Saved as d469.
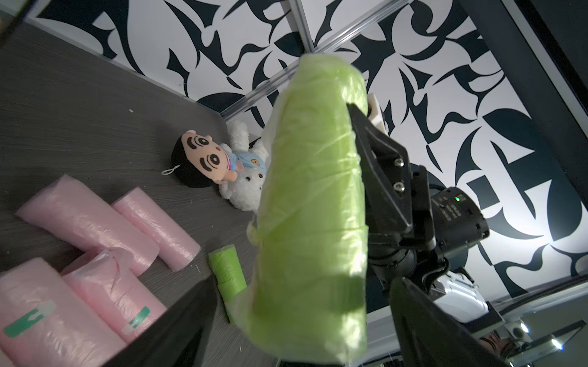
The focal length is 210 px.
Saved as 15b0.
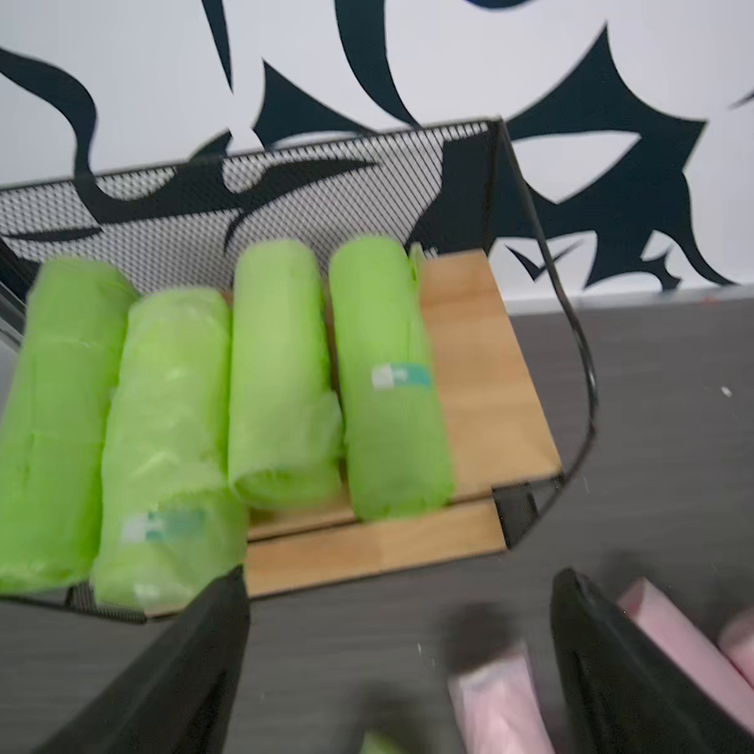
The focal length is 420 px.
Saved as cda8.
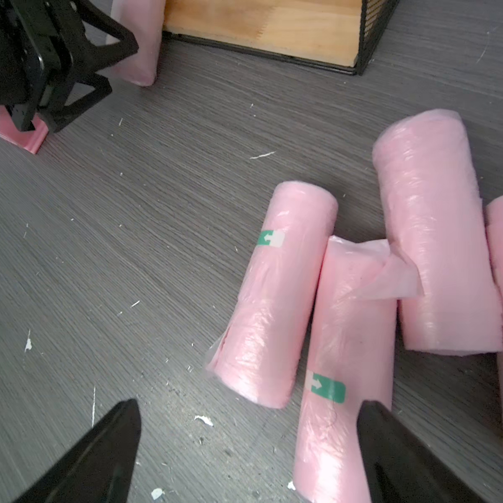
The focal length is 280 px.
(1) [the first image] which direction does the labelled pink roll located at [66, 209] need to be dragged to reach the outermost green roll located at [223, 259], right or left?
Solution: right
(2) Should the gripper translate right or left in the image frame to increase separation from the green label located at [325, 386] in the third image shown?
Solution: left
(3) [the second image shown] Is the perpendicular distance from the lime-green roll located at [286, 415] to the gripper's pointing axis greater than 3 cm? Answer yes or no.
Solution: yes
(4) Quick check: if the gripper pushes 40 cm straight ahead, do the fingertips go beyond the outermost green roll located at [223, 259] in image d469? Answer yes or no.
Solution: yes
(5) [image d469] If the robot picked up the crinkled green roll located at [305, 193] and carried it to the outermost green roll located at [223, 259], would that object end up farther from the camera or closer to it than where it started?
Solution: farther
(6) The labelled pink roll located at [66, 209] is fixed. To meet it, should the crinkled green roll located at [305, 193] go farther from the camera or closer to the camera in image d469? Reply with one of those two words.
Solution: farther
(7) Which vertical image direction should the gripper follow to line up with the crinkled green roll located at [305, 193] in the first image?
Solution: up
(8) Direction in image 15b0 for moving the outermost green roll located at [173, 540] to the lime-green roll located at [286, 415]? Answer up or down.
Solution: up
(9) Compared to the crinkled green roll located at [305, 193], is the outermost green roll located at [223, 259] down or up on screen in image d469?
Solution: down
